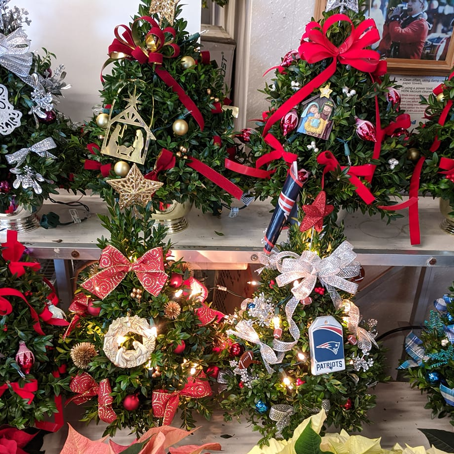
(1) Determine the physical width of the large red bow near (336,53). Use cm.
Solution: About 13.0 centimetres
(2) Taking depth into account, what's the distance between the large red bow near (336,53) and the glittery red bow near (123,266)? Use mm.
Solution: About 491 millimetres
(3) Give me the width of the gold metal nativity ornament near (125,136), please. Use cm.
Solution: About 8.5 centimetres
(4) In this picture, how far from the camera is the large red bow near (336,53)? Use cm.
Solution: About 102.0 centimetres
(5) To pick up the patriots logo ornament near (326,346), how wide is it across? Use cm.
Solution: About 5.5 centimetres
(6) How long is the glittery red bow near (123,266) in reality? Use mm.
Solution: About 133 millimetres
